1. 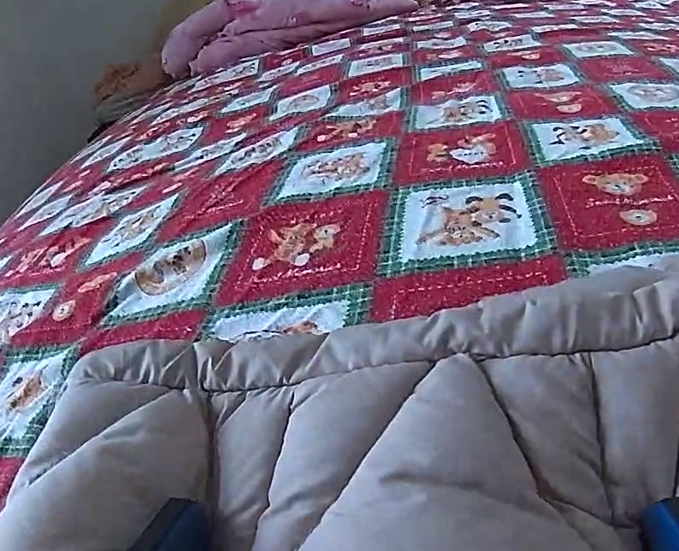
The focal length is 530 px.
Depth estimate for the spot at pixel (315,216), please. 34.6 cm
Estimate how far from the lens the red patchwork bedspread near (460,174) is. 34.7 cm
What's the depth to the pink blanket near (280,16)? 112.9 cm
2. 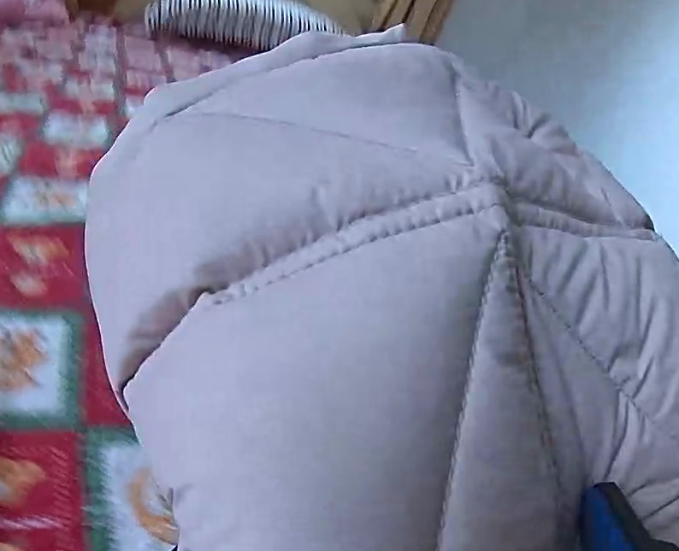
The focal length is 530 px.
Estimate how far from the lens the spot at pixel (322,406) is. 8.1 cm
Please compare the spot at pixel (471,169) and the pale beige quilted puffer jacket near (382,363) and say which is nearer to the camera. the pale beige quilted puffer jacket near (382,363)
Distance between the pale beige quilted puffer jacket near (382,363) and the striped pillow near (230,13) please 138.4 cm
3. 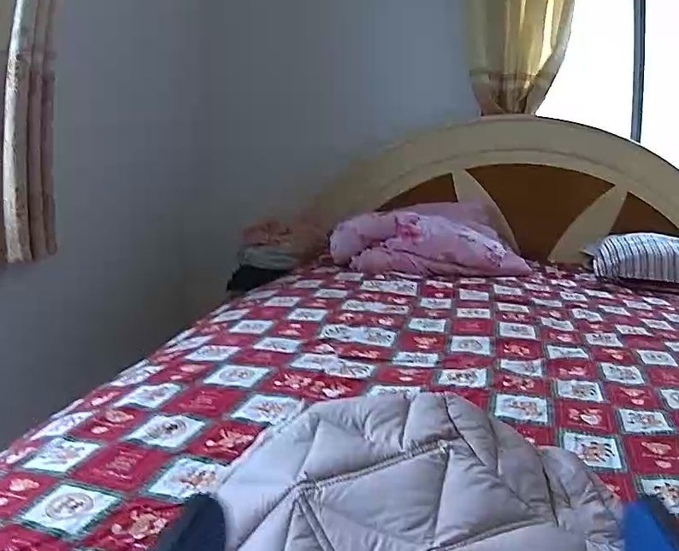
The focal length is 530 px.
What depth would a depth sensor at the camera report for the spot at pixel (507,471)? 33.0 cm
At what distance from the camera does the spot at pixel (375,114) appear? 210.4 cm
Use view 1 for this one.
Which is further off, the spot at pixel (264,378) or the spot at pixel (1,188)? the spot at pixel (1,188)
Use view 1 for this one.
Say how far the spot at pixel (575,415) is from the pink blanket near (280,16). 122.4 cm
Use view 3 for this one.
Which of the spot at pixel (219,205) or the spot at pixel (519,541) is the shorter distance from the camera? the spot at pixel (519,541)
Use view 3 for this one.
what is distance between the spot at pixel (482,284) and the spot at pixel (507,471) 120.4 cm
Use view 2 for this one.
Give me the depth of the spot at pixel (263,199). 9.8 cm
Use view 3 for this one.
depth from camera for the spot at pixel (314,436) 34.3 cm
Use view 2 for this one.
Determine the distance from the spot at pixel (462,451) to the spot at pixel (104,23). 155.6 cm
